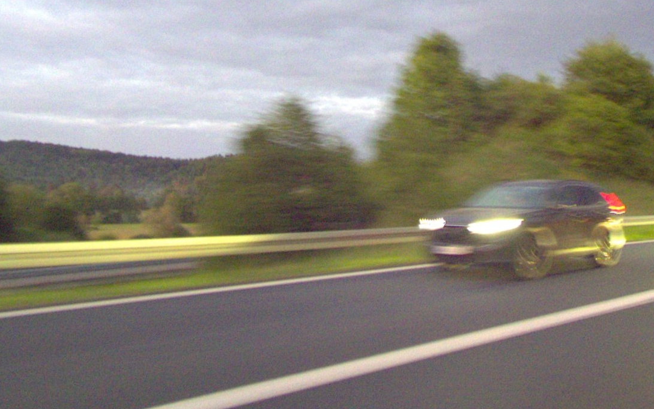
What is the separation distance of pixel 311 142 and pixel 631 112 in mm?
20609

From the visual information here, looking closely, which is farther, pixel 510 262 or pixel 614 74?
pixel 614 74

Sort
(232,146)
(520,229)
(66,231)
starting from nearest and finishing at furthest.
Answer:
(520,229) → (232,146) → (66,231)

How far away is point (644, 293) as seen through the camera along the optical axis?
829cm

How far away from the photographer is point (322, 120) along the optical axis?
31.8m

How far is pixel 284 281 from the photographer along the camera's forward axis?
940 cm

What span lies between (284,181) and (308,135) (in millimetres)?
3401

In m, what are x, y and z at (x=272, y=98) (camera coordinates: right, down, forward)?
(-2.94, -5.50, 32.28)

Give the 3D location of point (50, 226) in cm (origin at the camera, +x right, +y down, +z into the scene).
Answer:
(-3627, 270, 7990)

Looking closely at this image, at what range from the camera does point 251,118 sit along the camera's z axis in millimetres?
30540

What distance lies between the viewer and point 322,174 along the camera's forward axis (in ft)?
103

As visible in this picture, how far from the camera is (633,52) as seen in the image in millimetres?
38511

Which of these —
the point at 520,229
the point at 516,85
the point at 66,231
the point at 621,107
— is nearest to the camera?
the point at 520,229

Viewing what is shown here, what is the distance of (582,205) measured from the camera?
35.5 ft

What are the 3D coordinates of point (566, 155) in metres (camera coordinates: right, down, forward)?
(13.63, -2.64, 33.33)

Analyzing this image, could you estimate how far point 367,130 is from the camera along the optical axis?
2775cm

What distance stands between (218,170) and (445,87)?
1605 centimetres

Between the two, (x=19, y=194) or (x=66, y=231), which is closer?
(x=66, y=231)

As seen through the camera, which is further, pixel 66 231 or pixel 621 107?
pixel 66 231

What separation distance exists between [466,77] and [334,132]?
968cm

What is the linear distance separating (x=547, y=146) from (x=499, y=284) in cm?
2767

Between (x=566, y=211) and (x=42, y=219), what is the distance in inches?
3075

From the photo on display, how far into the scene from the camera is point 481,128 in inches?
1456
